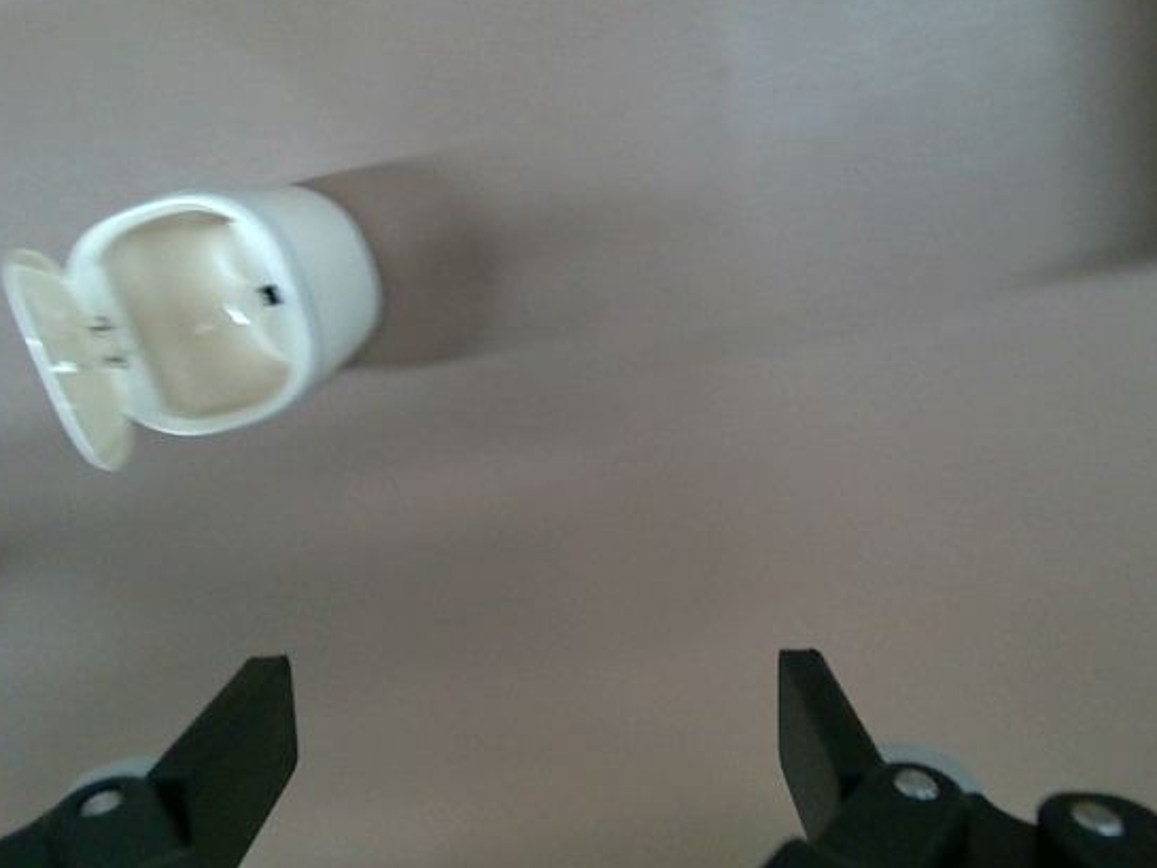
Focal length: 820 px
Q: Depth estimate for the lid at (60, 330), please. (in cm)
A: 41.7 centimetres.
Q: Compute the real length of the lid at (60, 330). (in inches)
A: 4.7 inches.
